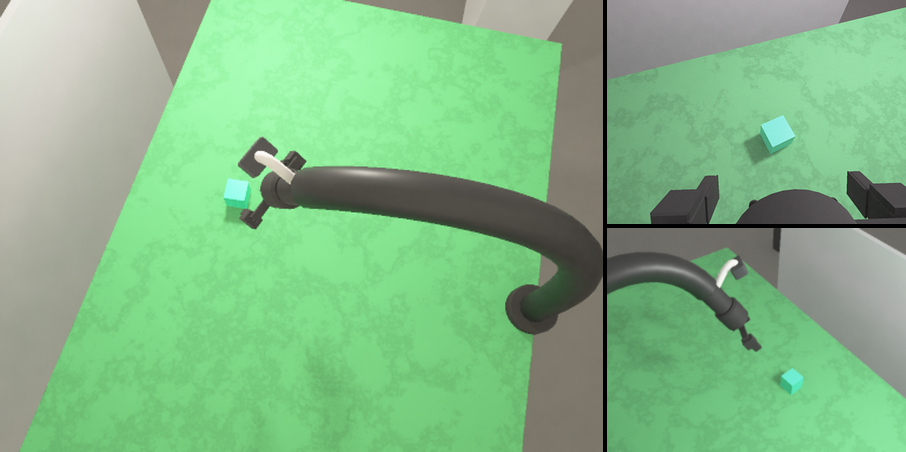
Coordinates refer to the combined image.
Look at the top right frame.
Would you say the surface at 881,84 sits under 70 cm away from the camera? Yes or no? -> Yes
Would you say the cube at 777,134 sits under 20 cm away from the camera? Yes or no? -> No
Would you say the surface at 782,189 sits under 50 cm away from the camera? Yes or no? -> Yes
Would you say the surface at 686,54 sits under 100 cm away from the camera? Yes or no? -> Yes
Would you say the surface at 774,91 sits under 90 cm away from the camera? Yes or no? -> Yes
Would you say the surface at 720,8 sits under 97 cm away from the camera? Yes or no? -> Yes
